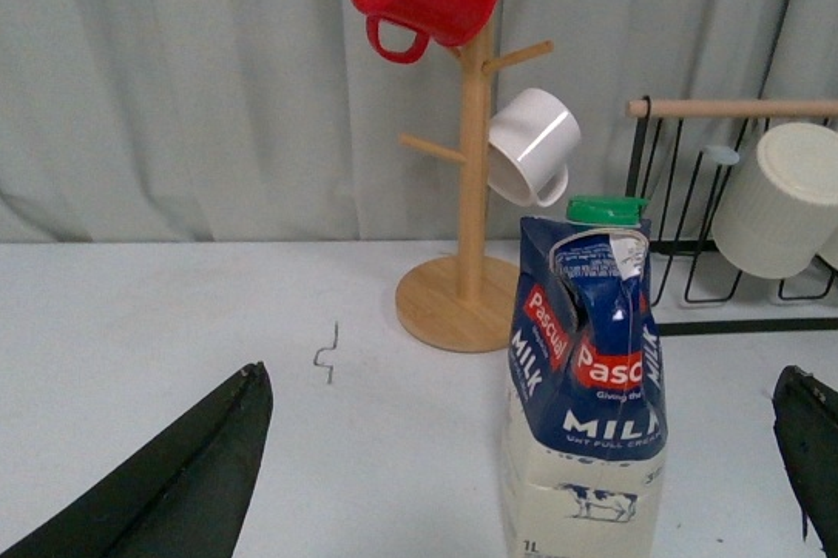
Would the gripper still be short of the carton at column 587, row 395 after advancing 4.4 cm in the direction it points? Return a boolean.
true
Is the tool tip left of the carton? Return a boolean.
true
